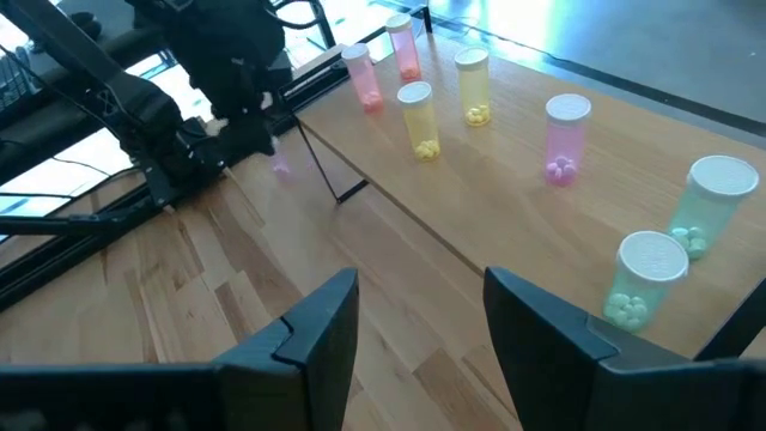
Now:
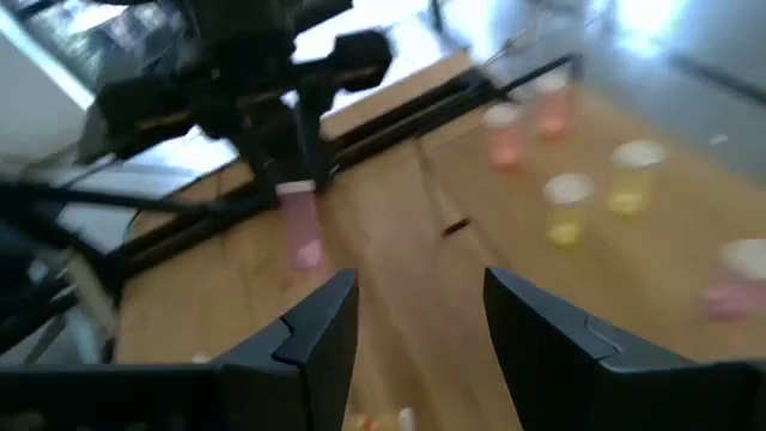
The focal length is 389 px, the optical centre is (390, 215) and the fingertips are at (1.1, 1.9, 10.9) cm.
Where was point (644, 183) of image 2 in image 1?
[484, 88]
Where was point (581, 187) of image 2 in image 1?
[425, 90]
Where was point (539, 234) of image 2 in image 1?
[407, 153]
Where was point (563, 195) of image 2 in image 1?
[410, 98]
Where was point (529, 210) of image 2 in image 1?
[397, 137]
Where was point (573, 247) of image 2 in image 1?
[437, 157]
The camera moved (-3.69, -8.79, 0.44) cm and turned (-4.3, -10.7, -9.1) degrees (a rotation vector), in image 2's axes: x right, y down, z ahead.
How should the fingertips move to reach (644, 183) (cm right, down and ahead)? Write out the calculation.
In image 1: (484, 88)
Lens distortion: small
With the camera's turn undone = (484, 88) rotated by (4.3, 10.7, 9.1) degrees = (593, 69)
Parallax in y = 69 - 183 = -114 px
Pixels from centre = 69 - 215 = -146 px
Depth = (focal length * move down - pixels from centre * move ahead) / parallax = (389 * (-8.79) - (-146) * 0.44) / (-114) = (-3419.31 - (-64.24)) / (-114) = -3355.07 / (-114) = 29.4 cm
Right of the camera ~ 19.4 cm
Down from the camera ~ -2.4 cm
Offset = (right, down, depth) - fingertips = (19.4, -2.4, 29.4) - (1.1, 1.9, 10.9) = (18.3, -4.3, 18.5) cm
Would the fingertips close on that exact spot? no
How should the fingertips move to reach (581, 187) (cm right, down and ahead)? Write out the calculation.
In image 1: (425, 90)
Lens distortion: small
With the camera's turn undone = (425, 90) rotated by (4.3, 10.7, 9.1) degrees = (526, 65)
Parallax in y = 65 - 187 = -122 px
Pixels from centre = 65 - 215 = -150 px
Depth = (focal length * move down - pixels from centre * move ahead) / parallax = (389 * (-8.79) - (-150) * 0.44) / (-122) = (-3419.31 - (-66)) / (-122) = -3353.31 / (-122) = 27.5 cm
Right of the camera = (x - centre x) * depth / focal length = (581 - 390) * 27.5 / 389 = 13.5 cm
Down from the camera = (y - centre y) * depth / focal length = (187 - 215) * 27.5 / 389 = -2.0 cm
Offset = (right, down, depth) - fingertips = (13.5, -2.0, 27.5) - (1.1, 1.9, 10.9) = (12.4, -3.9, 16.6) cm
Would the fingertips close on that exact spot? no
